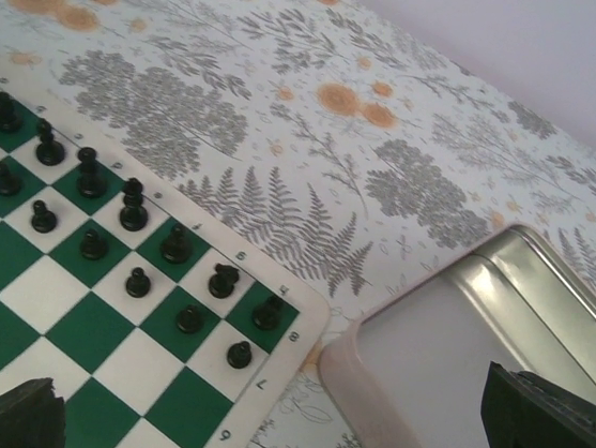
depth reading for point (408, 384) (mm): 305
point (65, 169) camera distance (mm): 311
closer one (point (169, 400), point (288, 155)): point (169, 400)
